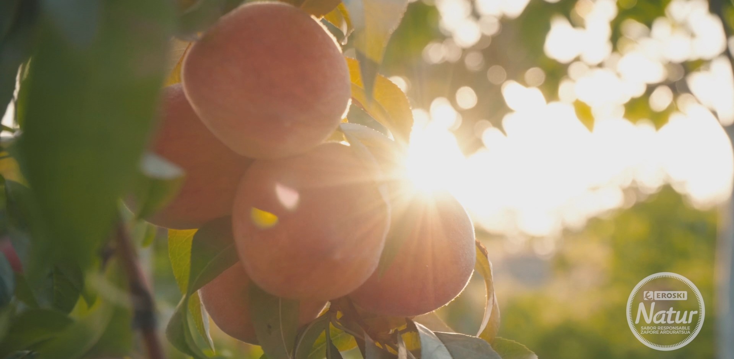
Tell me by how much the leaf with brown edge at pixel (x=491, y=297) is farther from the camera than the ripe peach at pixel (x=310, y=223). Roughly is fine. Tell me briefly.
Just about 4 in.

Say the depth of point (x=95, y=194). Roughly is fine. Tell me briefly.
About 9 in.

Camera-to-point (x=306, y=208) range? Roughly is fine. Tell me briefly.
About 14 in from the camera.

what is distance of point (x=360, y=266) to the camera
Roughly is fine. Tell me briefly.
Somewhere near 14 in.

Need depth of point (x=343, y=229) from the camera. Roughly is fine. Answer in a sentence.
It's 14 in away.

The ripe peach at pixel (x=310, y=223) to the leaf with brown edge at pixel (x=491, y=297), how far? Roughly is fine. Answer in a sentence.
It's about 6 in.

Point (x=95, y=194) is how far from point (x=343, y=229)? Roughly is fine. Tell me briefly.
approx 5 in

